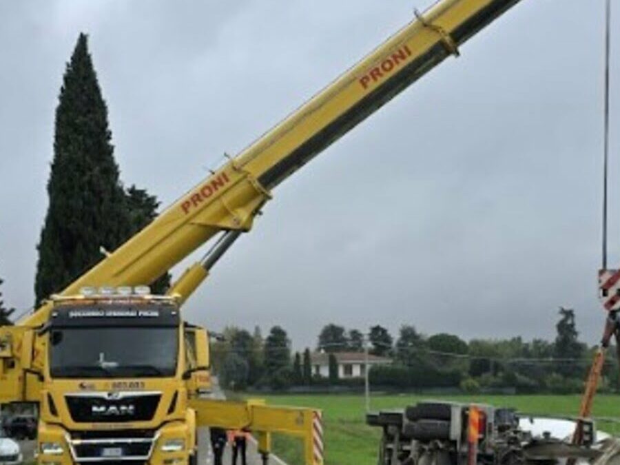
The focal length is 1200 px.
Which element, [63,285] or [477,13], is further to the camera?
[63,285]

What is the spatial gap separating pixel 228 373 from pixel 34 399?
5047 centimetres

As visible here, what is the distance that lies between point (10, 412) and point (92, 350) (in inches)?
863

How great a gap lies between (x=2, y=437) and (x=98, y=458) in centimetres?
1721

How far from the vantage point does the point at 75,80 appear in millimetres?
42288

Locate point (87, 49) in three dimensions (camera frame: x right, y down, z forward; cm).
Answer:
(-797, -656, 4298)

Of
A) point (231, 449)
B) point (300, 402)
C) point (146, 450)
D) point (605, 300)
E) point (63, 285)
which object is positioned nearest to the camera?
point (605, 300)

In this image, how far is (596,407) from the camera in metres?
47.4

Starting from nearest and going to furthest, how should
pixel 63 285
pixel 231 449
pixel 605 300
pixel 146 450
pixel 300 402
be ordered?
pixel 605 300, pixel 146 450, pixel 231 449, pixel 63 285, pixel 300 402

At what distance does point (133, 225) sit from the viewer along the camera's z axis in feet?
149

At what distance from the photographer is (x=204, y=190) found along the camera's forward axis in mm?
20881

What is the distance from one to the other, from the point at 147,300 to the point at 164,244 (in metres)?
2.22

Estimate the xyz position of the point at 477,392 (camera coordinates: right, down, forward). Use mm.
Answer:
(9425, 8982, 67835)

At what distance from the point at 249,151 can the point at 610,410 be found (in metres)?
28.7

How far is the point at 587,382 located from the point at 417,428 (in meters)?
3.13

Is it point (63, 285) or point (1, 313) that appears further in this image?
point (1, 313)

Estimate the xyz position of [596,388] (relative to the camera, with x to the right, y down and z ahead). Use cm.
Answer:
(366, 199, 1545)

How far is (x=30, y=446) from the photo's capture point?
4367cm

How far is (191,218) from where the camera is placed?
2077 cm

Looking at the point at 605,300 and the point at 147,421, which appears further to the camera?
the point at 147,421

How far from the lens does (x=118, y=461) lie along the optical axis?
59.6ft

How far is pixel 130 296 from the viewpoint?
62.7ft

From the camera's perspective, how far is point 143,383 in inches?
721
